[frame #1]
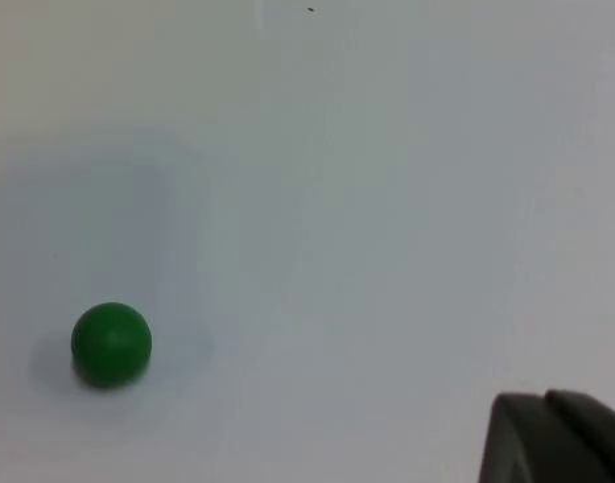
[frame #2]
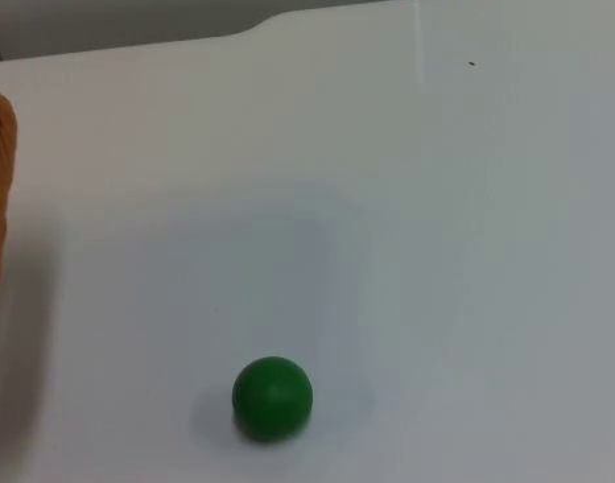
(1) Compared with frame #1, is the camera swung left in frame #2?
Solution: yes
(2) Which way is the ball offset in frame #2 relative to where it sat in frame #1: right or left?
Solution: right
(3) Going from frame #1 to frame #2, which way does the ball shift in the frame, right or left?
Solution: right
